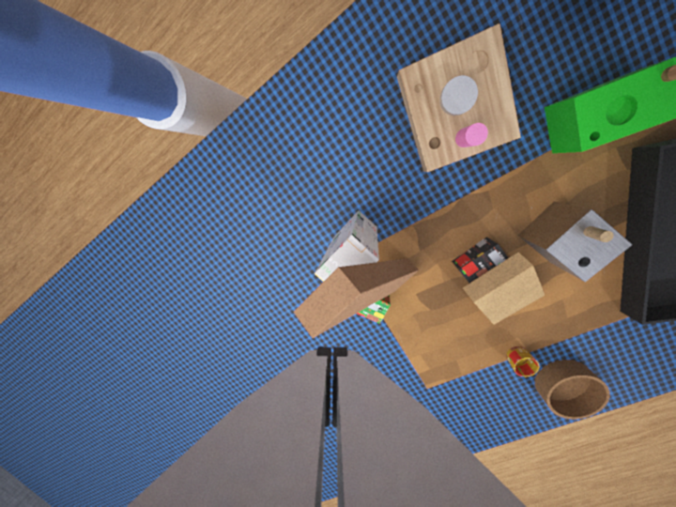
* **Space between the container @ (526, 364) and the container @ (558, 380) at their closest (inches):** 1.3
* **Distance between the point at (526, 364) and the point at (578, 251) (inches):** 8.4
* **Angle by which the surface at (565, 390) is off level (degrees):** 0
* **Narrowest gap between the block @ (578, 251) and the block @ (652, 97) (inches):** 2.4
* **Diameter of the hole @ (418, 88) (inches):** 0.4
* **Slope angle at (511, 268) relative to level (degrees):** 58
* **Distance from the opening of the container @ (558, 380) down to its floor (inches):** 1.2
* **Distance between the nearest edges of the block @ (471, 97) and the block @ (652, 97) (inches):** 1.7
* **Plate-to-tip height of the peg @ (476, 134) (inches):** 1.5
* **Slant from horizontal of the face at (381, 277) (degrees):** 90
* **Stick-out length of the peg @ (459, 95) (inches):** 0.4
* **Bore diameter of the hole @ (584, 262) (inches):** 0.5
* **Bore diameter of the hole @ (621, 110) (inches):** 1.1
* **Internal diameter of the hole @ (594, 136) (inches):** 0.4
